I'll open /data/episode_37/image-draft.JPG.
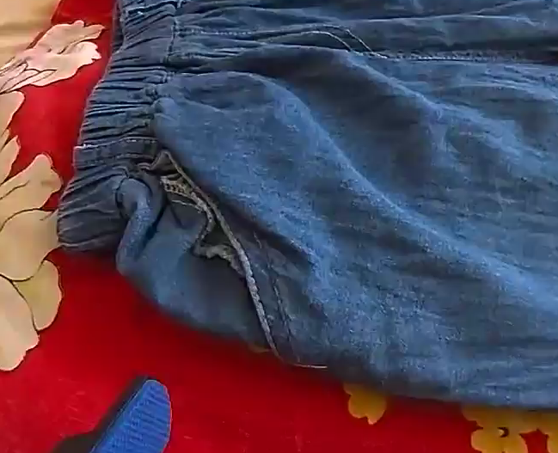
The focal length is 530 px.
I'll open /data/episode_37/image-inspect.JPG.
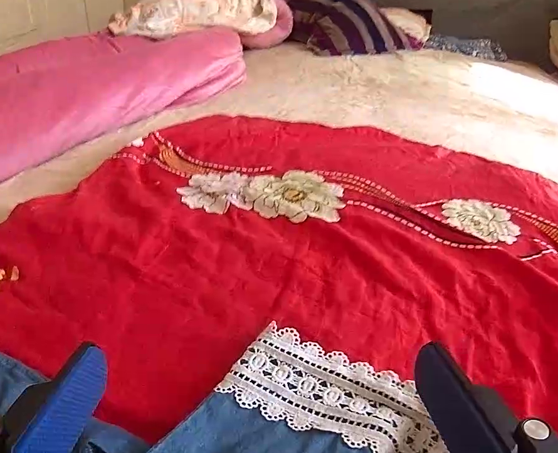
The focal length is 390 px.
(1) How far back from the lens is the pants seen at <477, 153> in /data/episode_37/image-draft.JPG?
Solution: The image puts the pants seen at <477, 153> in /data/episode_37/image-draft.JPG at a depth of 19.6 cm.
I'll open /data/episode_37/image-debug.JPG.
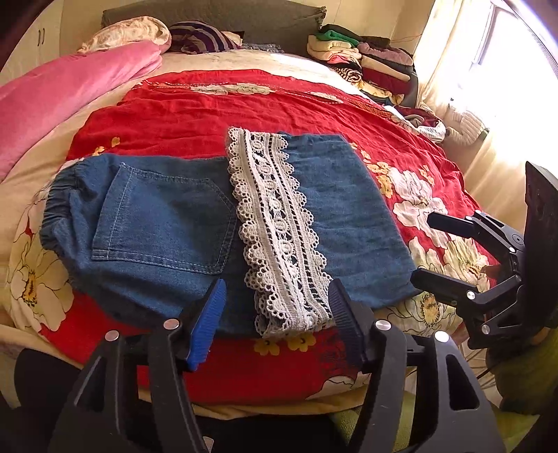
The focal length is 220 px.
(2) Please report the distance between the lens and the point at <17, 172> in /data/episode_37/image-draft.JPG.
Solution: The z-distance from the camera to the point at <17, 172> in /data/episode_37/image-draft.JPG is 23.1 cm.
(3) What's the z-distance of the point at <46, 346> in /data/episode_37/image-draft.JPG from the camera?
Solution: The camera sees the point at <46, 346> in /data/episode_37/image-draft.JPG at a depth of 18.7 cm.
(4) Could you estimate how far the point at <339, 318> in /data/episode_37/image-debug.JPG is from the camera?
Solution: In camera coordinates, the point at <339, 318> in /data/episode_37/image-debug.JPG has a depth of 8.6 cm.
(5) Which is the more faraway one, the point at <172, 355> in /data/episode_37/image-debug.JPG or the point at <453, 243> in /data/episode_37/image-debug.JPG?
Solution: Comparing the point at <172, 355> in /data/episode_37/image-debug.JPG with the point at <453, 243> in /data/episode_37/image-debug.JPG, the object at greater depth is the point at <453, 243> in /data/episode_37/image-debug.JPG.
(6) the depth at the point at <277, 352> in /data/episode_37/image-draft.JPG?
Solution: From where the picture was taken, the point at <277, 352> in /data/episode_37/image-draft.JPG is about 16.3 cm away.
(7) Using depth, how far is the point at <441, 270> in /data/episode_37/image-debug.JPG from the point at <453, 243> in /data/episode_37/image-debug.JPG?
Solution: As the crow flies, the point at <441, 270> in /data/episode_37/image-debug.JPG to the point at <453, 243> in /data/episode_37/image-debug.JPG is 7.1 cm.
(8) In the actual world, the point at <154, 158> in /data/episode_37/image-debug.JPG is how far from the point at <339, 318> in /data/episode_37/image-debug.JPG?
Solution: The vector from the point at <154, 158> in /data/episode_37/image-debug.JPG to the point at <339, 318> in /data/episode_37/image-debug.JPG has a length of 21.6 cm.
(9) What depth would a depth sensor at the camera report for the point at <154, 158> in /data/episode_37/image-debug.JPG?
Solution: Seen from the camera, the point at <154, 158> in /data/episode_37/image-debug.JPG lies at a depth of 18.6 cm.
